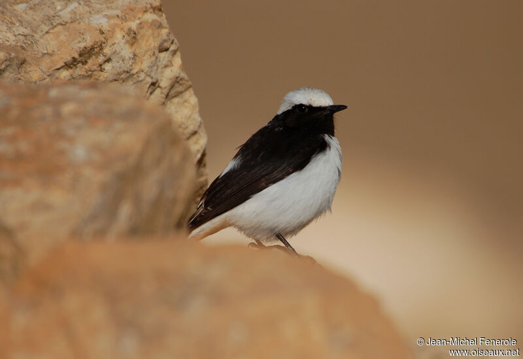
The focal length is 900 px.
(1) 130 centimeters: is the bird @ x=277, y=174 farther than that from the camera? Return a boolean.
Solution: False
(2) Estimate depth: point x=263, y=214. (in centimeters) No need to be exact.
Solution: 57 centimeters
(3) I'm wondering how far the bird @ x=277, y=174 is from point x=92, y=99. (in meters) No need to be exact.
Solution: 0.18 meters
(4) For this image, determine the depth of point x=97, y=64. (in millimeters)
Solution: 557 millimeters
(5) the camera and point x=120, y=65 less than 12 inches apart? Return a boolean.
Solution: False
